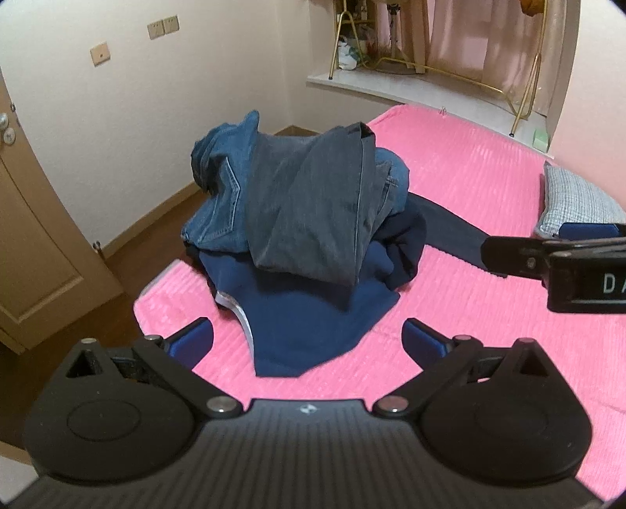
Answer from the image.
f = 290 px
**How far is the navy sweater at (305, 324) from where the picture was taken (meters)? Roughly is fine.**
0.47 meters.

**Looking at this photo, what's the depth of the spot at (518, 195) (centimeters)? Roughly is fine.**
73 centimeters.

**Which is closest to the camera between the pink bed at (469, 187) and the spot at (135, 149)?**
The pink bed at (469, 187).

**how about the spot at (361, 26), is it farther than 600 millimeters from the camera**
Yes.

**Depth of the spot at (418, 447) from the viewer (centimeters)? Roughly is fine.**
5 centimeters.

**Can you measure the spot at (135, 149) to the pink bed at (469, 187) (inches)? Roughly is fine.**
61 inches.

